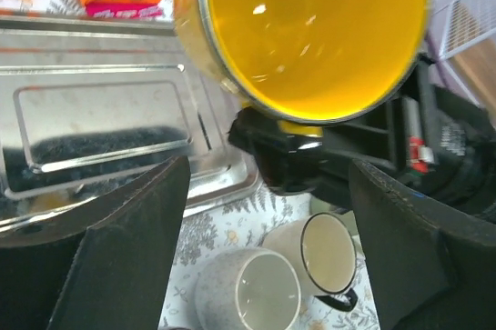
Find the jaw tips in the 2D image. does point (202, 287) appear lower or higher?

Point (202, 287) is lower in the 2D image.

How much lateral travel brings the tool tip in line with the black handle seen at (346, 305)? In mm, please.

From here, 90 mm right.

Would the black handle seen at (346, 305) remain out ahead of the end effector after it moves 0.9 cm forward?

Yes.

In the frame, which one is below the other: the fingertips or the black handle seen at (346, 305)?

In the frame, the black handle seen at (346, 305) is below the fingertips.

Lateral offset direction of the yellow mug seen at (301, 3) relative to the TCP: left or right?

The answer is right.

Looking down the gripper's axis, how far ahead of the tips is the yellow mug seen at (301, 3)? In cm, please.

5.5 cm from the fingertips.

